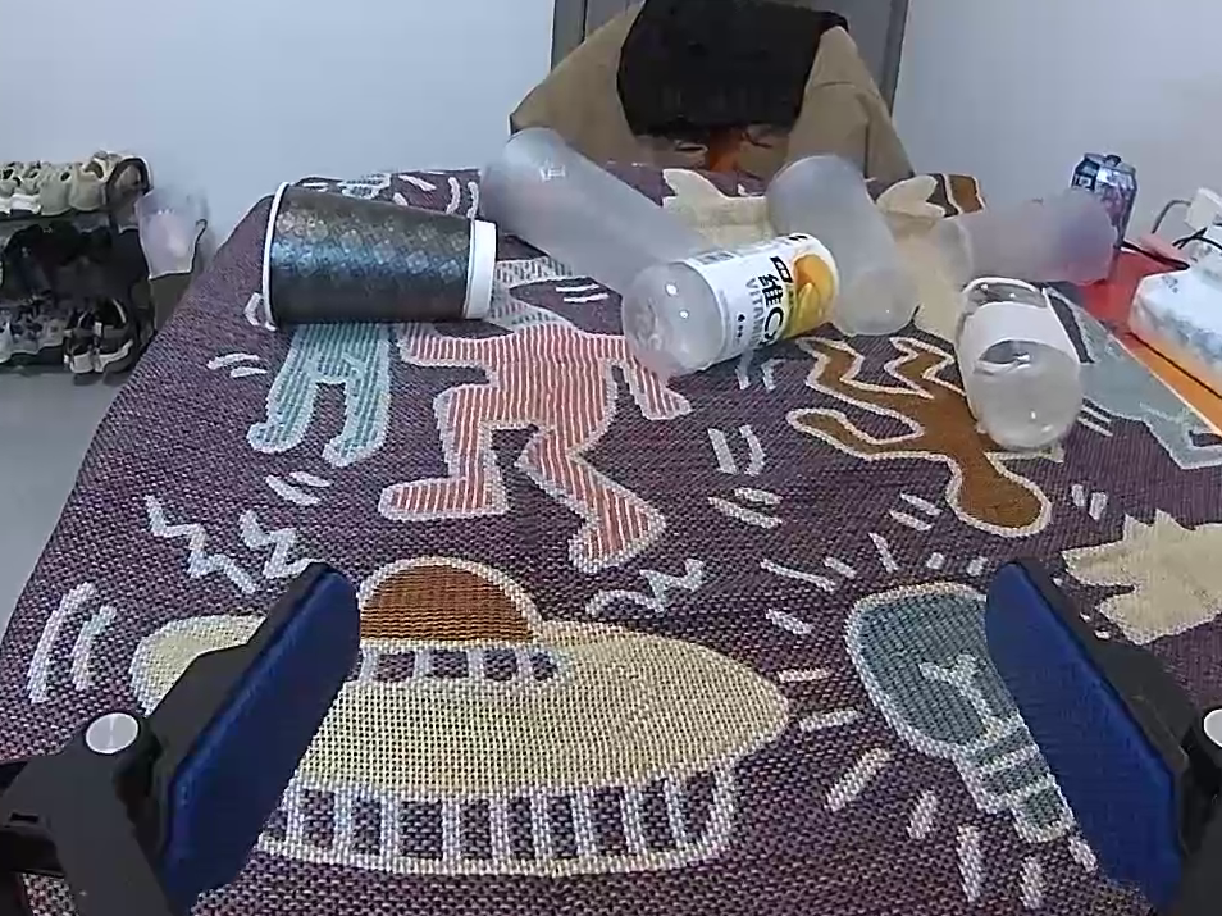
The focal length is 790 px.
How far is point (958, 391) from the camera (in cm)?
46.1
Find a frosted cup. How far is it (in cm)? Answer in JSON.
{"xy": [587, 219], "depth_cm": 52.9}
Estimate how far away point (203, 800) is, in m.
0.061
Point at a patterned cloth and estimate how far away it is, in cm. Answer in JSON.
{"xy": [619, 911], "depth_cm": 18.2}
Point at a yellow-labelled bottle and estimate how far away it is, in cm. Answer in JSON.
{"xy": [734, 305], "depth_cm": 42.8}
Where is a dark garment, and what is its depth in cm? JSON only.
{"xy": [721, 65], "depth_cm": 109.7}
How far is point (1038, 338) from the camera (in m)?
0.392
